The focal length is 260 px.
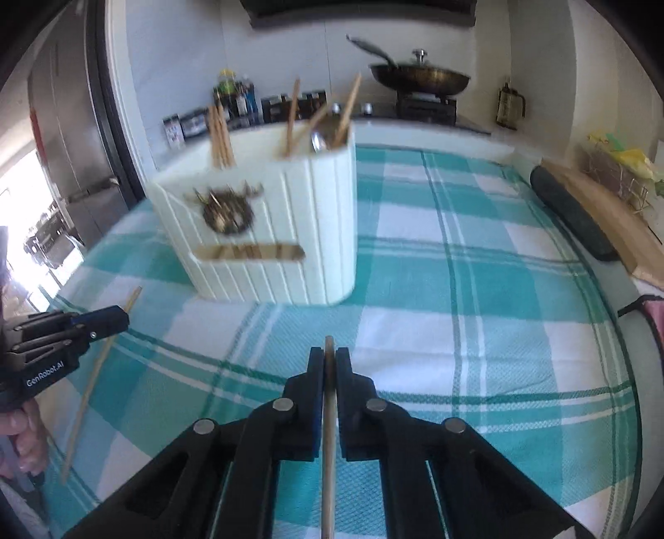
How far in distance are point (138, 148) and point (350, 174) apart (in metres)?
0.805

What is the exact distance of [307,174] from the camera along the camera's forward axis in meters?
0.131

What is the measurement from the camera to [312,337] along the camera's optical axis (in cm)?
19.4

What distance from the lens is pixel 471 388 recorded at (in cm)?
15.0

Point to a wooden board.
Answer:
(602, 215)

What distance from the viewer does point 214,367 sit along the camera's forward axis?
7.03 inches

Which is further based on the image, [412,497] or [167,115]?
[167,115]

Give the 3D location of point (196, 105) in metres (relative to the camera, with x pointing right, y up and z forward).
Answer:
(-0.519, 0.717, 0.719)

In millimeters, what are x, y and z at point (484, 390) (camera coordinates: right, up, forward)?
(112, -74, 147)

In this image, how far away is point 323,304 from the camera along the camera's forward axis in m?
0.214

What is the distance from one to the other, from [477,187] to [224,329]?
0.431m

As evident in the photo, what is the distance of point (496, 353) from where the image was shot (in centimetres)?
16.5

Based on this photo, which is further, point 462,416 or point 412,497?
point 462,416

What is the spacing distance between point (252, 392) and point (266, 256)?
0.098m

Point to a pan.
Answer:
[419,78]

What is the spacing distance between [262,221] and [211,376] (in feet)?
0.401

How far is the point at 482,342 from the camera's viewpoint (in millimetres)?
174

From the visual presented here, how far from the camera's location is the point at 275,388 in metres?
0.166

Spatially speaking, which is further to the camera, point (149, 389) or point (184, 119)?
point (184, 119)
